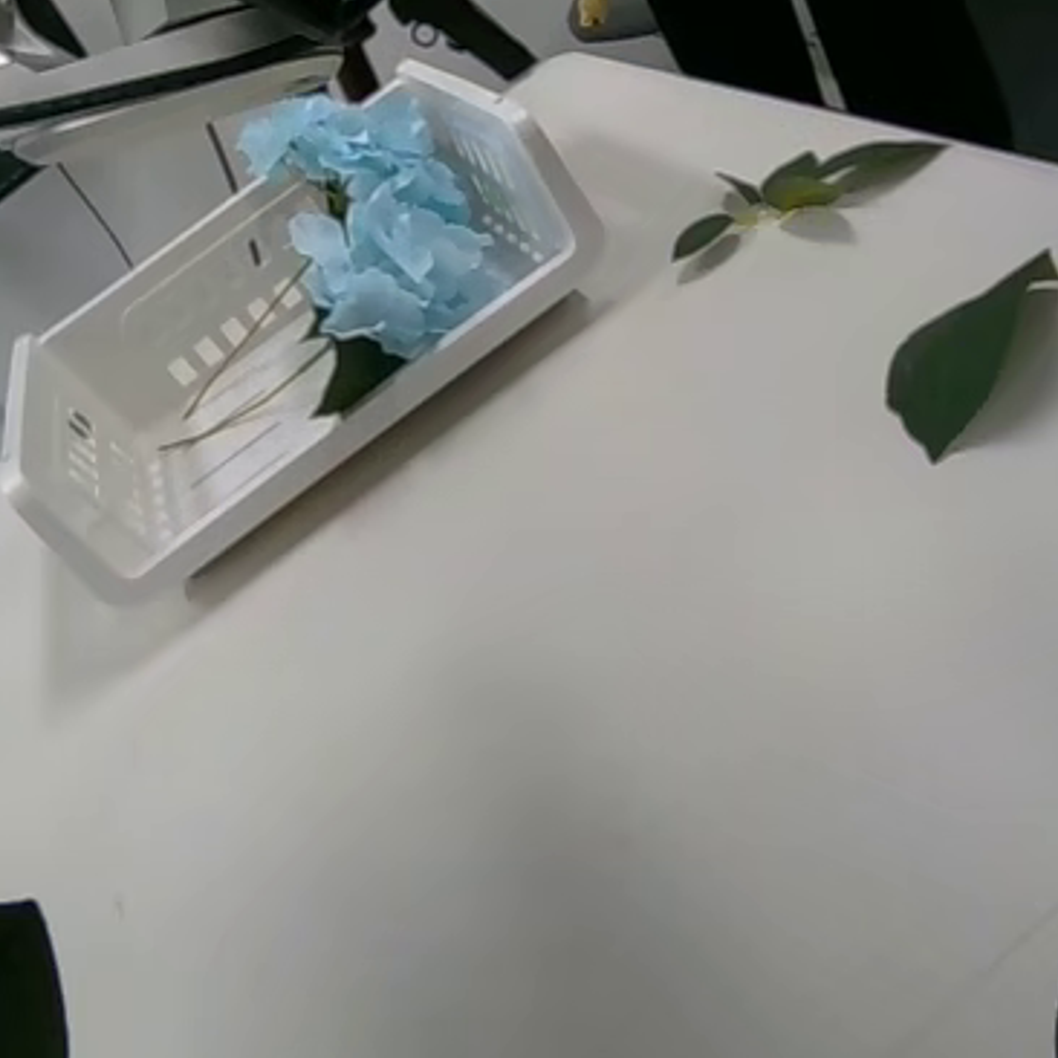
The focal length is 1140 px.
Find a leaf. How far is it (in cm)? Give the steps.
Position in the image: (946, 374)
Edges: (904, 423), (1041, 252)
Size in pixels = sqrt((1041 - 904)^2 + (423 - 252)^2) = 219 px
Actual size: about 9.1 cm
Distance from the camera = focal length * actual size / size in pixels = 1140 * 9.1 / 219 = 47.4 cm
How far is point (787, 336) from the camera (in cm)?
57.2
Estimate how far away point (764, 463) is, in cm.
51.0
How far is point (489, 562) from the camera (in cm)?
55.6
